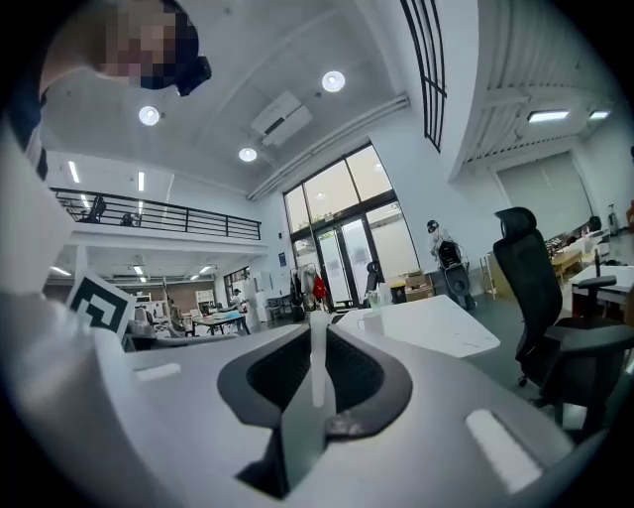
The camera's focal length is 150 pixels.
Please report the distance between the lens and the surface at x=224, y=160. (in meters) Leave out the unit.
4.38
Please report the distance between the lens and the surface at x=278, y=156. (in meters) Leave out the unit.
4.66
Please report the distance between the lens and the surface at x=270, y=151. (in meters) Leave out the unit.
4.38
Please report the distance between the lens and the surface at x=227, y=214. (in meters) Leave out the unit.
4.50
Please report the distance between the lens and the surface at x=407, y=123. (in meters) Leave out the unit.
2.68
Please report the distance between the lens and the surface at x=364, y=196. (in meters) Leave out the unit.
3.68
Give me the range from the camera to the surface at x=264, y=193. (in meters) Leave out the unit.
5.29
